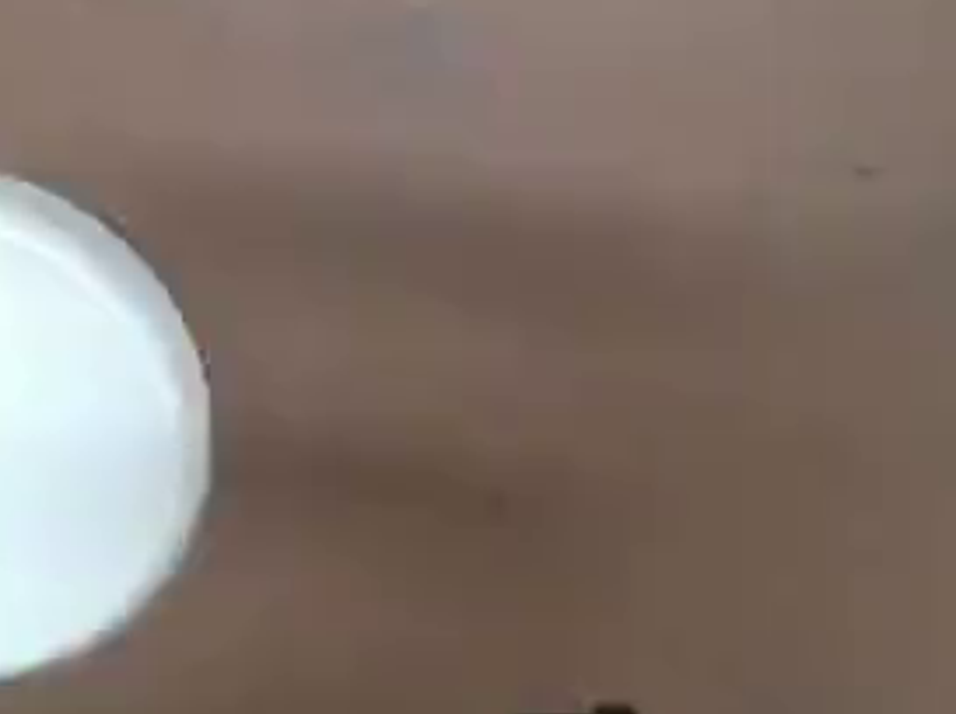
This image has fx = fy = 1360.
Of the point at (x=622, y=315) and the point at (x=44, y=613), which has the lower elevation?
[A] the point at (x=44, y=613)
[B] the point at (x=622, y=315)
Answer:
[B]
